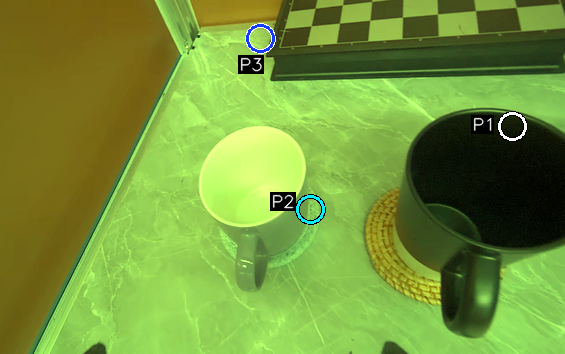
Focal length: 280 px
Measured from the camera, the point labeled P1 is 20.3 cm away.
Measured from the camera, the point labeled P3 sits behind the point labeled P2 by 17.1 cm.
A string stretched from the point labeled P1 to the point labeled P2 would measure 16.0 cm.
